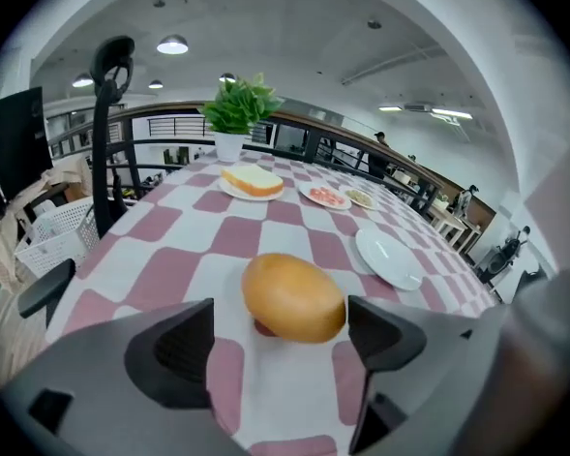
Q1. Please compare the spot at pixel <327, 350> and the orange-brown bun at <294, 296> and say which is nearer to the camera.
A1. the orange-brown bun at <294, 296>

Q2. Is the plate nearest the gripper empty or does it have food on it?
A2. That plate is empty.

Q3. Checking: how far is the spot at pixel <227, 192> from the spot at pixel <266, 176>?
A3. 106 mm

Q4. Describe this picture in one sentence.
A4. A gripper is around a golden-brown bun on a checked table that also holds plates of food and a potted plant, in a large room with people in the background.

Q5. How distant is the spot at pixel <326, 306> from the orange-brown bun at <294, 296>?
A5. 19 mm

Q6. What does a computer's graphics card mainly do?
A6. It produces the images that are shown on the screen.

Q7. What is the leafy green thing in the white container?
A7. It is a potted plant.

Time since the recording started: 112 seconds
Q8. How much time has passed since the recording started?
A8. 112 seconds

